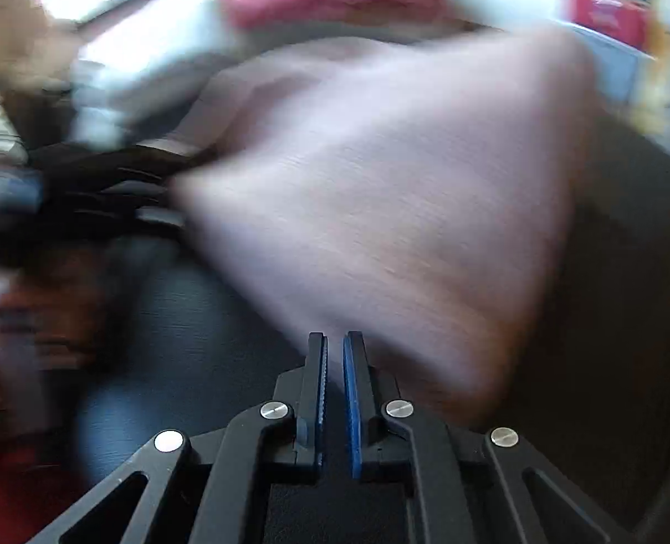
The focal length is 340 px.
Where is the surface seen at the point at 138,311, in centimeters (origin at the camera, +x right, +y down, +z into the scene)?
(-11.8, 2.5, 18.2)

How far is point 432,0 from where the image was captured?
130.6cm

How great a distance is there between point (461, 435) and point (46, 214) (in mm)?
197

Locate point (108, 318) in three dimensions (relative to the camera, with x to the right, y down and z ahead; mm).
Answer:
(-138, 30, 175)

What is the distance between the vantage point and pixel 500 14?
5.533ft

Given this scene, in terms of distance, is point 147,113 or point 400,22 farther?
point 400,22

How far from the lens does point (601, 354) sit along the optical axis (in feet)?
0.47

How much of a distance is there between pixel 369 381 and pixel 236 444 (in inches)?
1.62

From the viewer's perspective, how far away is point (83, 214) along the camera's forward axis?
0.14m

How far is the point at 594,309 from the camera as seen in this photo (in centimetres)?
15.8

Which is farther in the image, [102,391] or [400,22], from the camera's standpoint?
[400,22]

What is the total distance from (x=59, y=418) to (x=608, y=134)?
1.707 ft

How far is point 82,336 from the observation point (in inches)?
5.93

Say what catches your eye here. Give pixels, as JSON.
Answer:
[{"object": "pink sweater", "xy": [419, 196]}]

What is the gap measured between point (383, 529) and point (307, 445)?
8.5 cm

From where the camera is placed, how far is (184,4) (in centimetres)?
36.0

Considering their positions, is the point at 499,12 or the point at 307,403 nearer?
the point at 307,403

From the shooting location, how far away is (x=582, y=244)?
18.7 centimetres
